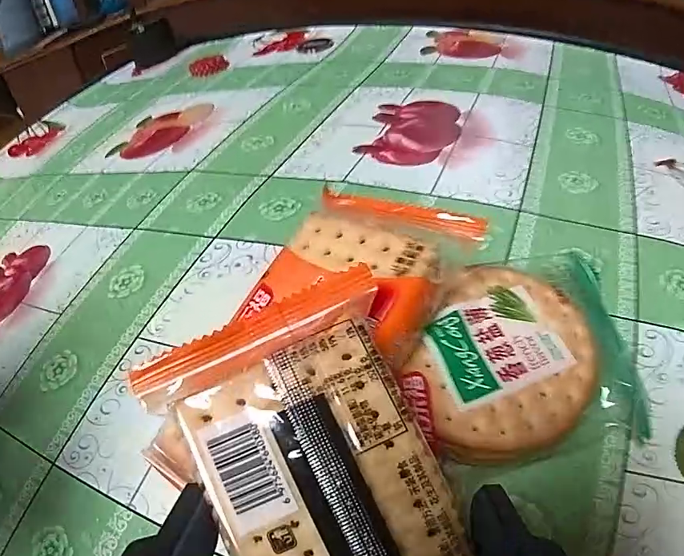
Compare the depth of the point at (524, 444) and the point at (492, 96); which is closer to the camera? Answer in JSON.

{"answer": "point at (524, 444)"}

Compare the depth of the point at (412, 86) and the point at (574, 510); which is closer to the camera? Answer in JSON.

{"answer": "point at (574, 510)"}

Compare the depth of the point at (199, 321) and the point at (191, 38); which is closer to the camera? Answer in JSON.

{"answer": "point at (199, 321)"}

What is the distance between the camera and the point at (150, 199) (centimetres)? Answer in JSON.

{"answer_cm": 29.6}

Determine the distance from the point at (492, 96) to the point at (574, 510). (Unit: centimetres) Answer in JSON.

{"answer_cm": 29.1}

